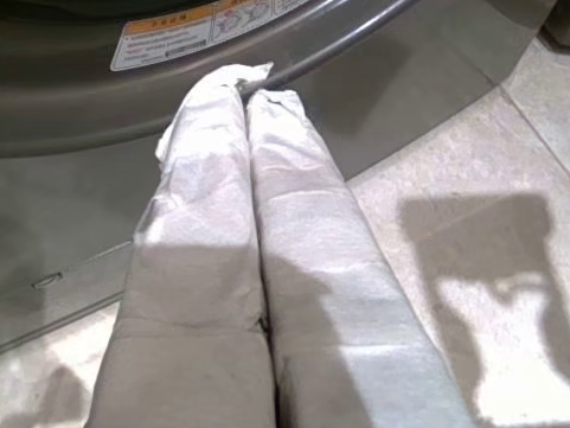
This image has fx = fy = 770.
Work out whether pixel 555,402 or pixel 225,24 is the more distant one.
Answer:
pixel 555,402
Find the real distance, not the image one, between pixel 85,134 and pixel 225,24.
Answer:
11.3 centimetres
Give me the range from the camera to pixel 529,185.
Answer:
81.5 centimetres
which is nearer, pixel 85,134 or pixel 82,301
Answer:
pixel 85,134
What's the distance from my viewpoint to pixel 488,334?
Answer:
75.3 centimetres
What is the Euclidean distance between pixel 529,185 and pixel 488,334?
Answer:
16.2 centimetres
